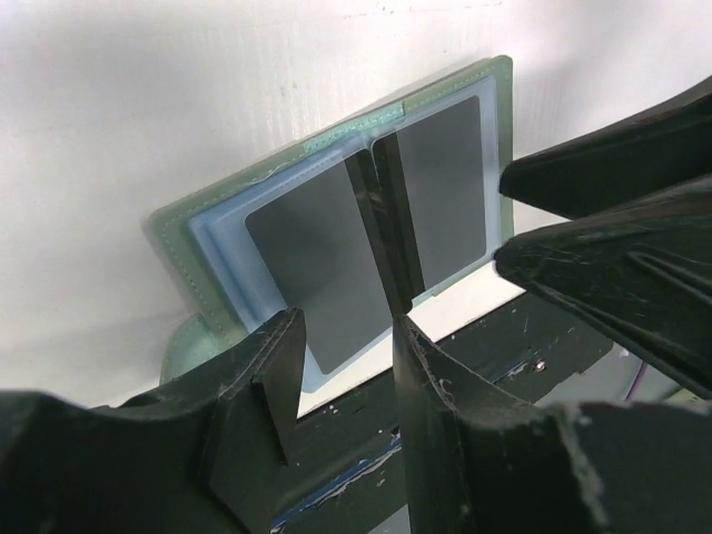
For this image, determine the depth of the point at 254,99. [centimeters] No need to be exact. Just the number.
14
For this image, determine the depth of the point at 160,472. [centimeters] No need to be exact. Just the number.
5
For this image, determine the depth of the point at 26,208. [centimeters] No need to be exact. Just the number.
12
For this image, determine the depth of the point at 79,263. [centimeters] No need to be exact. Just the number.
13
For this image, determine the depth of the point at 496,170. [centimeters] No need to be exact. Just the number.
22
